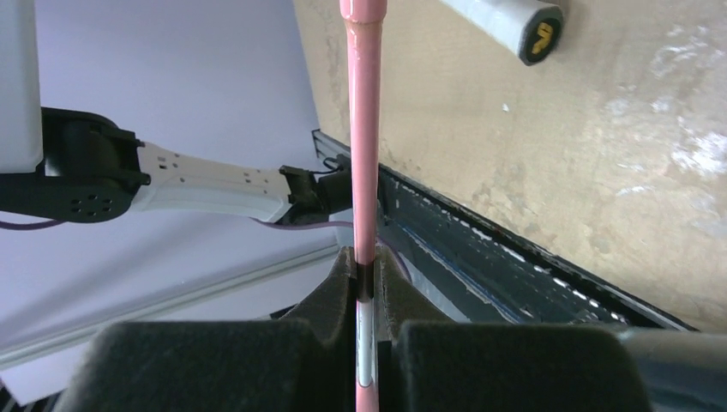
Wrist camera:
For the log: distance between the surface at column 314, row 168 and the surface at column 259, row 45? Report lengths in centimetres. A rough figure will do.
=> Approximately 28 cm
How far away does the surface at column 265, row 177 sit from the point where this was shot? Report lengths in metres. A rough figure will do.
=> Approximately 0.49 m
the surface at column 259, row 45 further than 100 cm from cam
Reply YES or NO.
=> NO
